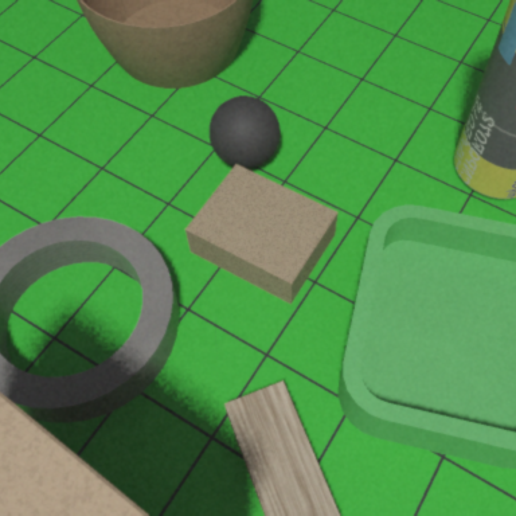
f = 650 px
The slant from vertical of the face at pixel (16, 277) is 0°.
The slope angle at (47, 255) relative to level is 90°.
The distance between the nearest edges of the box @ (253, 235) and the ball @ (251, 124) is 5 mm.
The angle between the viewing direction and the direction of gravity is 30°.
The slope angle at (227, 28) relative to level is 81°.
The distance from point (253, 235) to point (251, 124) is 67 mm.
